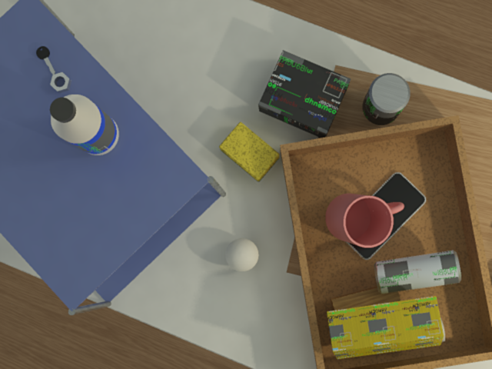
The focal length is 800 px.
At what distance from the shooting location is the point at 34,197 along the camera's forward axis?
1.177 meters

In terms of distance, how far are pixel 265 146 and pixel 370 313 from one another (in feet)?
1.111

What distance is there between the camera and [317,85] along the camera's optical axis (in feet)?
4.449

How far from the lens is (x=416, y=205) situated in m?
1.376

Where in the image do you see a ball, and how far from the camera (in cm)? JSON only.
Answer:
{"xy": [241, 254], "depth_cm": 133.8}

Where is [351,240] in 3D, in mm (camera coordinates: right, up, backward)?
(167, -88, -1261)

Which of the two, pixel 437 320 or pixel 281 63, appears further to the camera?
pixel 281 63

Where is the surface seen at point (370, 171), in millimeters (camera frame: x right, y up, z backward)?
(217, 22, -1394)

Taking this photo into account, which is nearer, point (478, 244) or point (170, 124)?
point (478, 244)

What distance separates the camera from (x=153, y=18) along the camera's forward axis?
144.6 centimetres

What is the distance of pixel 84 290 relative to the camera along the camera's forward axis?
1.160 metres

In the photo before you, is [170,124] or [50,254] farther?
[170,124]

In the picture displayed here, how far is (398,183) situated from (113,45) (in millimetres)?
565

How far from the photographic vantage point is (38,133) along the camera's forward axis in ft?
3.894

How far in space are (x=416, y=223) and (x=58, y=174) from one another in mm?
611

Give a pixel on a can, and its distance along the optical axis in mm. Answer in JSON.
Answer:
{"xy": [386, 98], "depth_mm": 1285}

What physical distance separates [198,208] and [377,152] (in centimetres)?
32.9

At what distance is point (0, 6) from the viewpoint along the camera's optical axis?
146.2 centimetres

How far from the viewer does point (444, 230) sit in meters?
1.377
